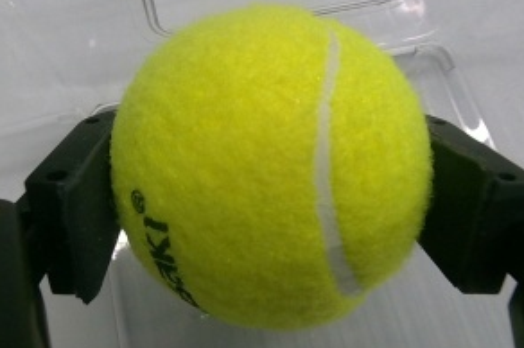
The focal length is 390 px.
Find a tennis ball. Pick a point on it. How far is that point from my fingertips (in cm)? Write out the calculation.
Where the fingertips would meet: at (252, 153), depth ≈ 10.8 cm
Tennis ball: at (270, 147), depth ≈ 5.0 cm
Forward = object depth - fingertip depth = 5.0 - 10.8 = -5.8 cm
Right of the fingertips ≈ 0.0 cm
Down from the fingertips ≈ 0.2 cm
Total distance = √(forward² + right² + down²) = √((-5.8)² + 0.0² + 0.2²) = 5.8 cm
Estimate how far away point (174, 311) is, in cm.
12.6
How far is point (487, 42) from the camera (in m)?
0.163
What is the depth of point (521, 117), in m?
0.153
